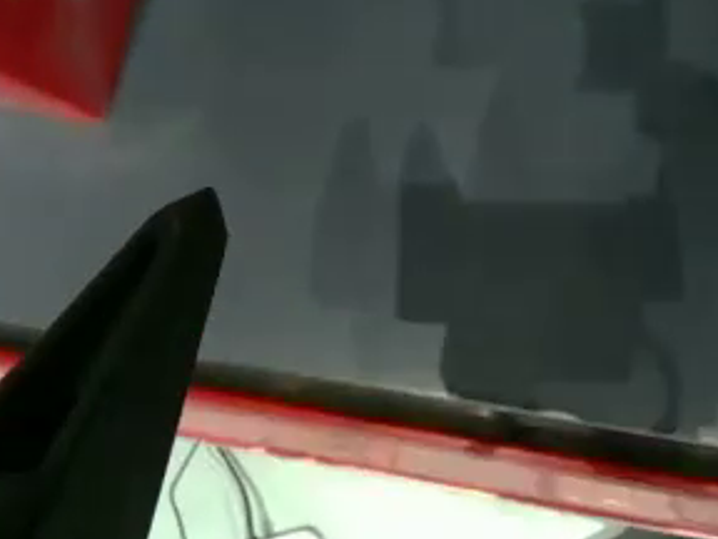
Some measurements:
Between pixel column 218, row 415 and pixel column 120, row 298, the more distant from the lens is pixel column 218, row 415.
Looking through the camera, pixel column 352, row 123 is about 24 centimeters away.
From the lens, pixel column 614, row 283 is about 22 centimeters away.
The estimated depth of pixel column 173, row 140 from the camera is 25 centimeters.
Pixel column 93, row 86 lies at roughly 25 centimeters from the camera.
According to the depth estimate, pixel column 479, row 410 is 22 centimeters from the camera.
